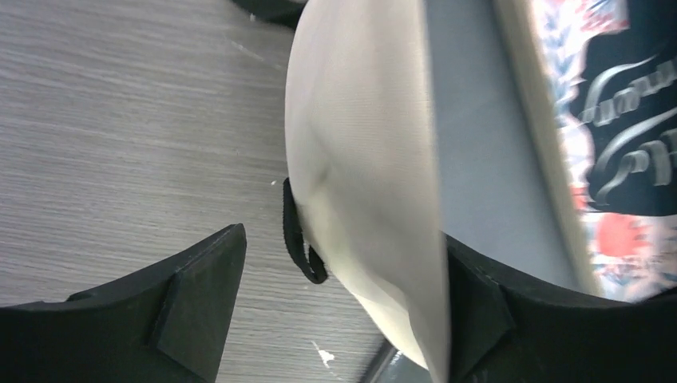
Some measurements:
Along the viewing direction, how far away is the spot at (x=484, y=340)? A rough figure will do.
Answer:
That's 9 centimeters.
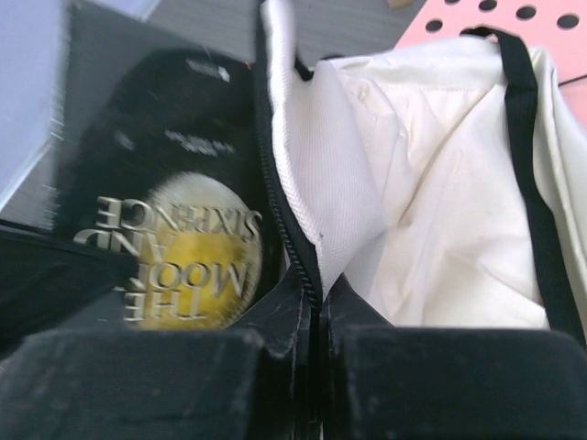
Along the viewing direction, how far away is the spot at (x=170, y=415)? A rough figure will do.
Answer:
That's 3 centimeters.
